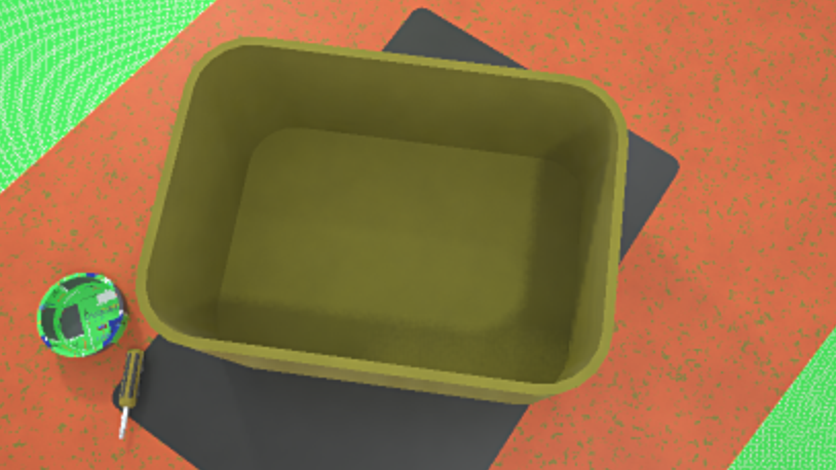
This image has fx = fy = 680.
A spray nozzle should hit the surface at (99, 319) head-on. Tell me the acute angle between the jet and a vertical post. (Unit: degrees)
0
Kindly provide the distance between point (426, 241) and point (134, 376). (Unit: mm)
347
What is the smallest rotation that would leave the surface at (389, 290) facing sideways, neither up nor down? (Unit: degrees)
90
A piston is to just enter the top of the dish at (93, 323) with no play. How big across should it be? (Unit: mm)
83
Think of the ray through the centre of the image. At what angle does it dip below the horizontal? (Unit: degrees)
73
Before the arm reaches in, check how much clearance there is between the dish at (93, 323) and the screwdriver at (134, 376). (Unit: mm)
16
